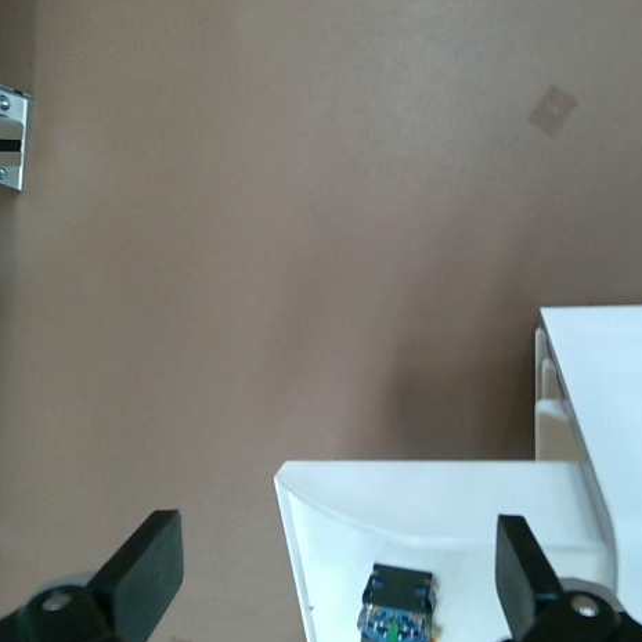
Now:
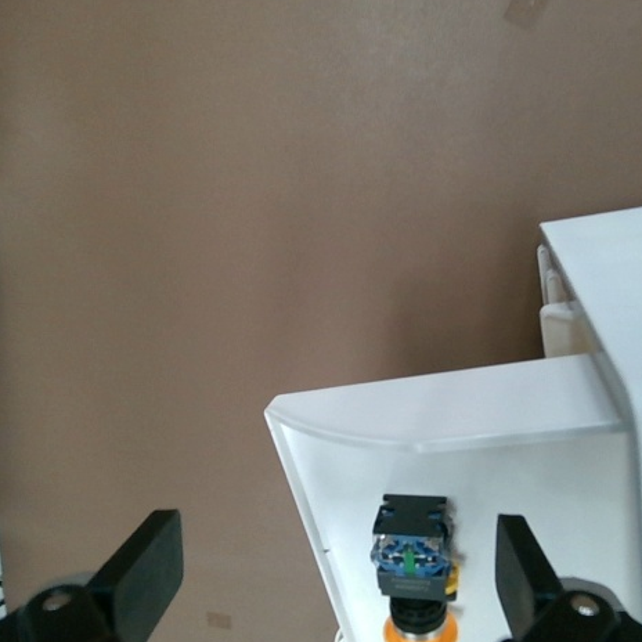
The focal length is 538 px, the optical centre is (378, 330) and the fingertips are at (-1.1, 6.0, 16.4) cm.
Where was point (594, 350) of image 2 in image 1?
[582, 460]
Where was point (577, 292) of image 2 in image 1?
[570, 395]
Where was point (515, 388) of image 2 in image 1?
[508, 489]
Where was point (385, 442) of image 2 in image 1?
[381, 526]
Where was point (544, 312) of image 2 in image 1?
[539, 407]
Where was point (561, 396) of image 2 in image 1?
[550, 506]
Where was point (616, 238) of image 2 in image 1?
[610, 339]
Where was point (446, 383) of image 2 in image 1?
[443, 473]
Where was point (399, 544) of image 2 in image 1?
[385, 615]
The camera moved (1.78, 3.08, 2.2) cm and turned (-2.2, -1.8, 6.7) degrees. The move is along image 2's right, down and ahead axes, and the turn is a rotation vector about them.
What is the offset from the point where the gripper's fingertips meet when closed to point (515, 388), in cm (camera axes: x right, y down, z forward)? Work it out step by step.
Same point in image 1: (508, 489)
Lens distortion: small
Without the rotation = (508, 489) rotated by (2.2, 1.8, -6.7) degrees = (541, 451)
Disparity in y = 451 − 388 = 63 px
Pixels from centre = 451 − 330 = 121 px
Depth = (focal length × move down − pixels from centre × move ahead) / disparity = (538 × 3.08 − 121 × 2.2) / 63 = (1657.04 − 266.2) / 63 = 1390.84 / 63 = 22.1 cm
Right of the camera = (x − centre x) × depth / focal length = (515 − 378) × 22.1 / 538 = 5.6 cm
Down from the camera = (y − centre y) × depth / focal length = (388 − 330) × 22.1 / 538 = 2.4 cm
From the fingertips = (right, down, depth) − fingertips = (5.6, 2.4, 22.1) − (-1.1, 6.0, 16.4) = (6.7, -3.6, 5.7) cm
Between the fingers? no
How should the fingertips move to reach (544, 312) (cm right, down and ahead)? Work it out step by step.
Same point in image 1: (539, 407)
Lens distortion: small
Without the rotation = (539, 407) rotated by (2.2, 1.8, -6.7) degrees = (564, 366)
Disparity in y = 366 − 312 = 54 px
Pixels from centre = 366 − 330 = 36 px
Depth = (focal length × move down − pixels from centre × move ahead) / disparity = (538 × 3.08 − 36 × 2.2) / 54 = (1657.04 − 79.2) / 54 = 1577.84 / 54 = 29.2 cm
Right of the camera = (x − centre x) × depth / focal length = (544 − 378) × 29.2 / 538 = 9.0 cm
Down from the camera = (y − centre y) × depth / focal length = (312 − 330) × 29.2 / 538 = -1.0 cm
From the fingertips = (right, down, depth) − fingertips = (9.0, -1.0, 29.2) − (-1.1, 6.0, 16.4) = (10.1, -7.0, 12.8) cm
Between the fingers? no
